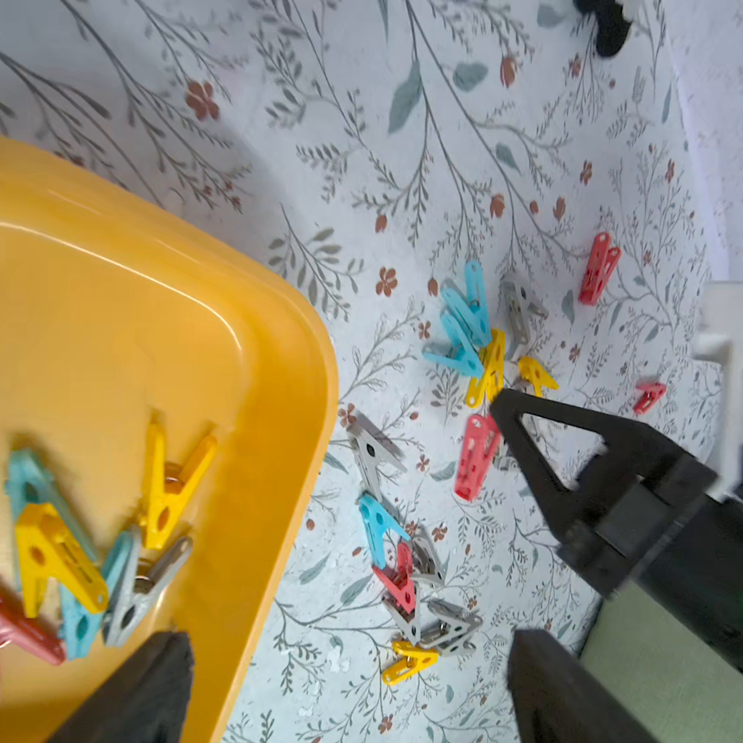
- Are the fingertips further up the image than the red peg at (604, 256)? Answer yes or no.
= No.
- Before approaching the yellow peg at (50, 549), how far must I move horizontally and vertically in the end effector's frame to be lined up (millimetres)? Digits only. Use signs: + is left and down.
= [117, 37]
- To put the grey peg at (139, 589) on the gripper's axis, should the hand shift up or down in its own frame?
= down
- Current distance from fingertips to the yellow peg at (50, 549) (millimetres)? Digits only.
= 140
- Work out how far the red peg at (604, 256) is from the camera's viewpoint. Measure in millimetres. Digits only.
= 391
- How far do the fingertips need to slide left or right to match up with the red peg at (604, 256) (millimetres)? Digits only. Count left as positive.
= -213
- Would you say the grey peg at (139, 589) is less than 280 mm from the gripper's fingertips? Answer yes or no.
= Yes.
